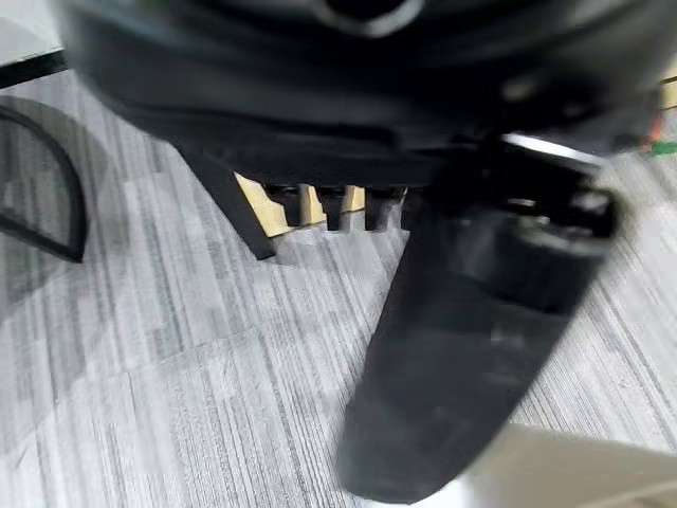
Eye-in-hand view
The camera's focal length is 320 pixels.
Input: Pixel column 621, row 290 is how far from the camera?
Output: 65.2 centimetres
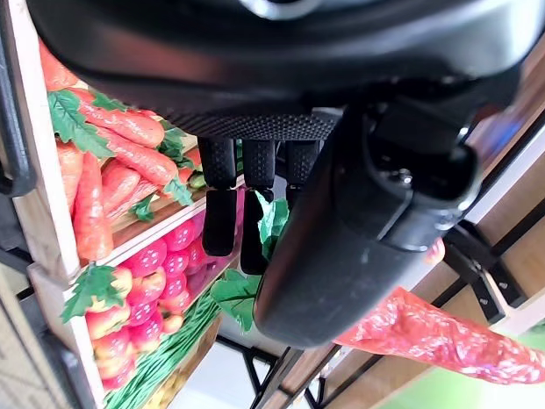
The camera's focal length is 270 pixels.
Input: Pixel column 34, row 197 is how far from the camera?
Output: 25.6 centimetres
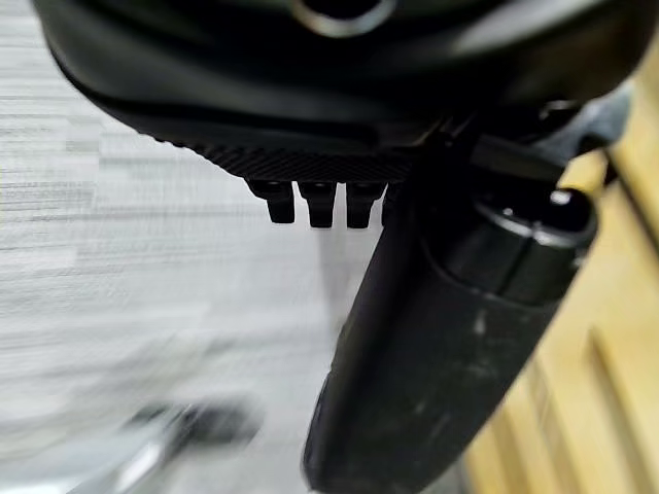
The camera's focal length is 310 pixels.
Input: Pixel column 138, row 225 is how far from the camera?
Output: 63.0 centimetres
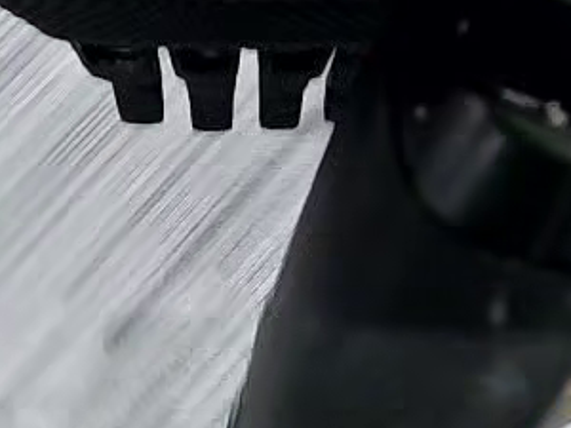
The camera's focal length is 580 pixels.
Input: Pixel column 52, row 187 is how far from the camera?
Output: 63.2 centimetres
